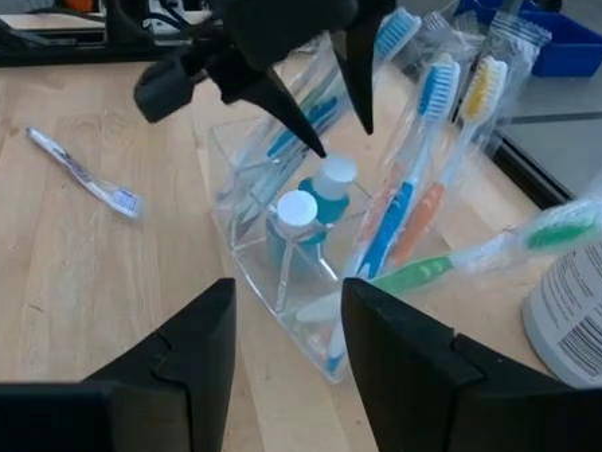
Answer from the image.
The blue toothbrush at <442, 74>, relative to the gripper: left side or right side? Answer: right
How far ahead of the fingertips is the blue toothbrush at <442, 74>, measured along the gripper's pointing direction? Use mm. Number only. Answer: 135
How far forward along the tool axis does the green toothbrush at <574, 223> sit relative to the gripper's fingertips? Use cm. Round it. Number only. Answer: 5
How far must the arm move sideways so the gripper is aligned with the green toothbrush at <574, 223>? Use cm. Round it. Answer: 11 right
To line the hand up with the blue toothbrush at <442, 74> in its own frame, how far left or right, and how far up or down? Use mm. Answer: 88 right and 48 up
